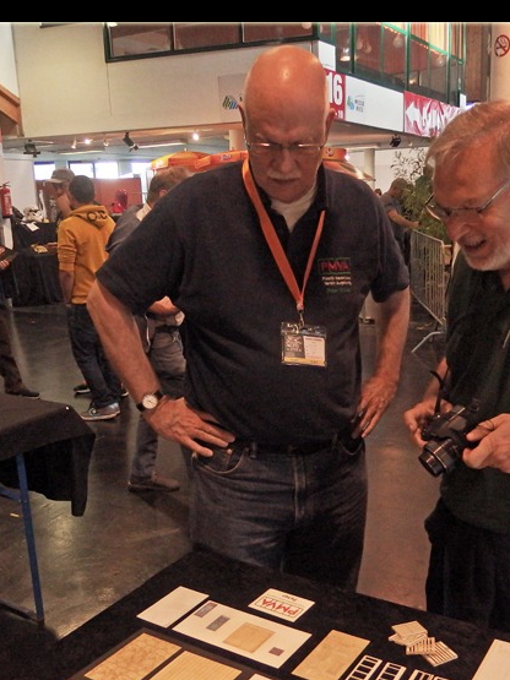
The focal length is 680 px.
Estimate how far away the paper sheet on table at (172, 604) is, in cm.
114.7
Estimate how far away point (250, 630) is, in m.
1.069
